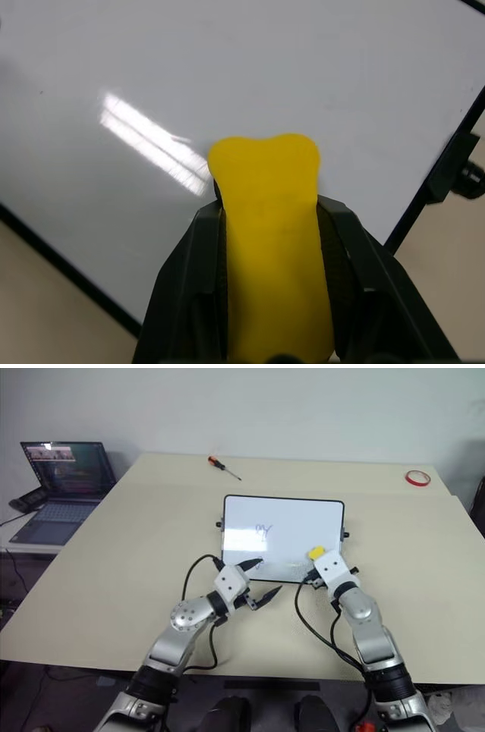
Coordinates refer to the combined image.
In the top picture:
what depth is the eraser seen at (x=273, y=236) at
No need to be exact. Write numbers in words.
=> nine centimetres
Which is further off, the point at (x=216, y=307) or the point at (x=299, y=257)?
=> the point at (x=299, y=257)
Give me the depth of the point at (x=368, y=334). No need to be exact. Write numbers in words.
=> seven centimetres
For this image, determine the depth of the point at (x=246, y=211). No need to be exact. Write numbers in words.
=> nine centimetres
